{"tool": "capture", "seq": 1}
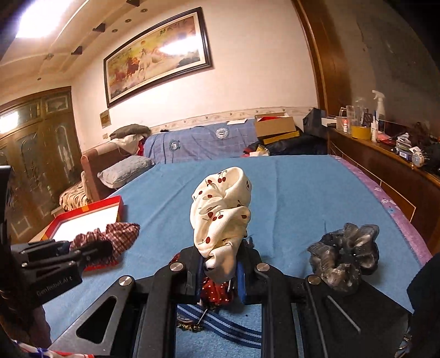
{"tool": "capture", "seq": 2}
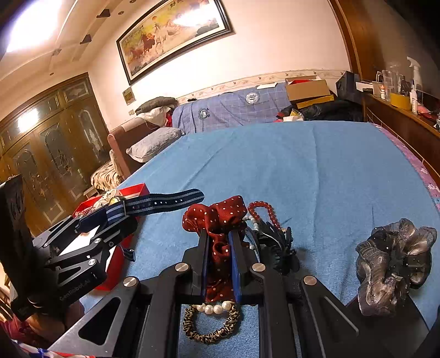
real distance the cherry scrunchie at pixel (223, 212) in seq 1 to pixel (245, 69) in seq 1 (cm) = 198.5
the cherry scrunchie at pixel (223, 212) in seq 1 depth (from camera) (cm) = 10.5
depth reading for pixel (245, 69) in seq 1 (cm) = 151.3
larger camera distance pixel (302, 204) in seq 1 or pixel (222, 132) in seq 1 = pixel (222, 132) in seq 1
